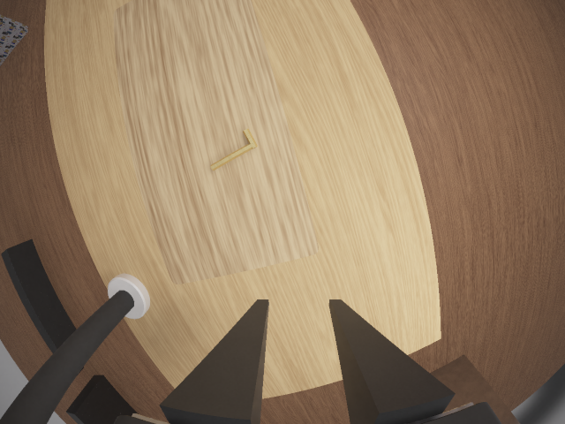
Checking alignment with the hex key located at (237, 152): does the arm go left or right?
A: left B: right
A: left
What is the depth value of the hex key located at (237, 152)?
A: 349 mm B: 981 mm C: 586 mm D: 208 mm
A: 349 mm
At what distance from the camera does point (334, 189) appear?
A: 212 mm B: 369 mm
B: 369 mm
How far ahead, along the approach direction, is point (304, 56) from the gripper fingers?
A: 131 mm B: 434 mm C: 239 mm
C: 239 mm
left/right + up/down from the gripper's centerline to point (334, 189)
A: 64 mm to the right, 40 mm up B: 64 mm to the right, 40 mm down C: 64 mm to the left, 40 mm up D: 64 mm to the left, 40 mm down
A: 64 mm to the right, 40 mm up
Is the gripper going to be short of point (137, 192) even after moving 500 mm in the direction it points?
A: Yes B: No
B: No
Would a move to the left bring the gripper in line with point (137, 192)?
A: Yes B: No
A: Yes
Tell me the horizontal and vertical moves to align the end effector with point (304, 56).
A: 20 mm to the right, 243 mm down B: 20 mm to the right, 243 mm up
B: 20 mm to the right, 243 mm up
